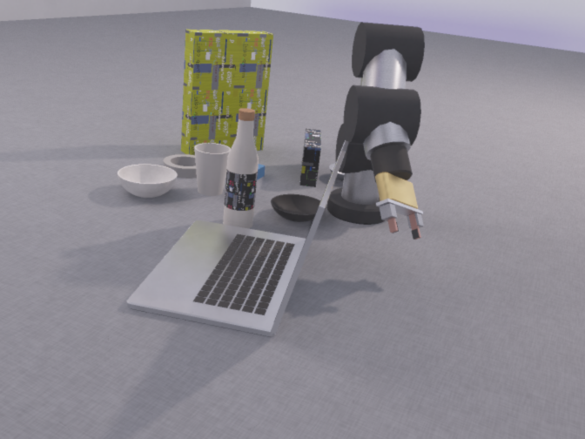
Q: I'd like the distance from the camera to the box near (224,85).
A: about 160.0 centimeters
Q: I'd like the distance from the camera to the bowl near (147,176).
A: about 139.6 centimeters
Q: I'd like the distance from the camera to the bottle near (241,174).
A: about 118.8 centimeters
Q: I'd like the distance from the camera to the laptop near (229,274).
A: about 103.1 centimeters
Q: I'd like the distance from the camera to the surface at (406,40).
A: about 118.2 centimeters
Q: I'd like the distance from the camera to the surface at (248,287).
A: about 100.0 centimeters
